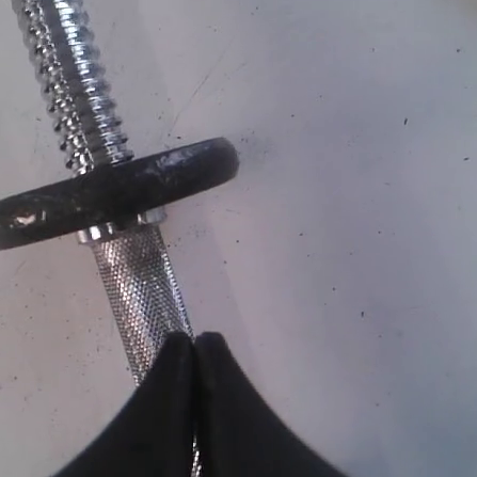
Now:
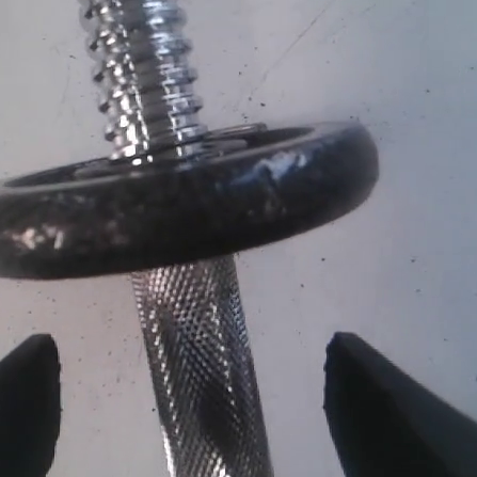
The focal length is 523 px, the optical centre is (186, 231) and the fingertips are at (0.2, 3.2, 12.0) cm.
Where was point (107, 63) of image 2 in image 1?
[62, 118]
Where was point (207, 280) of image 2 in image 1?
[142, 246]
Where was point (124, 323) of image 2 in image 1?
[97, 306]
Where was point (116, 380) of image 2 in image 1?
[97, 350]
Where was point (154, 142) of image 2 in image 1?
[97, 163]
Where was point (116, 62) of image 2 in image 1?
[68, 117]
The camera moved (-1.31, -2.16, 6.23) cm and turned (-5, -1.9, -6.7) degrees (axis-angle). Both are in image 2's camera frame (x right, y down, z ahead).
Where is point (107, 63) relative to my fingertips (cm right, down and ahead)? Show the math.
Match in image 1: (62, 118)
Lens distortion: small, but the point shifts too little to triangulate reliably
Estimated depth ≈ 10.9 cm
Right of the camera = (x - centre x) · depth / focal length = (107 - 186) · 10.9 / 523 = -1.6 cm
Down from the camera = (y - centre y) · depth / focal length = (63 - 231) · 10.9 / 523 = -3.5 cm
From the fingertips = (right, down, depth) - fingertips = (-1.6, -3.5, 10.9) - (0.2, 3.2, 12.0) = (-1.8, -6.7, -1.1) cm
Between the fingers? no
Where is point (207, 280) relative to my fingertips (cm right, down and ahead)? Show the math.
Match in image 1: (142, 246)
Lens distortion: small
Corrected for the turn = (142, 246) rotated by (5, 1.9, 6.7) degrees = (161, 196)
Shift in y = 196 - 280 = -84 px
Pixels from centre = 196 - 231 = -35 px
Depth = (focal length · move down - pixels from centre · move ahead) / shift = (523 · (-2.16) - (-35) · 6.23) / (-84) = (-1129.68 - (-218.05)) / (-84) = -911.63 / (-84) = 10.9 cm
Right of the camera = (x - centre x) · depth / focal length = (207 - 186) · 10.9 / 523 = 0.4 cm
Down from the camera = (y - centre y) · depth / focal length = (280 - 231) · 10.9 / 523 = 1.0 cm
From the fingertips = (right, down, depth) - fingertips = (0.4, 1.0, 10.9) - (0.2, 3.2, 12.0) = (0.2, -2.2, -1.1) cm
Between the fingers? no
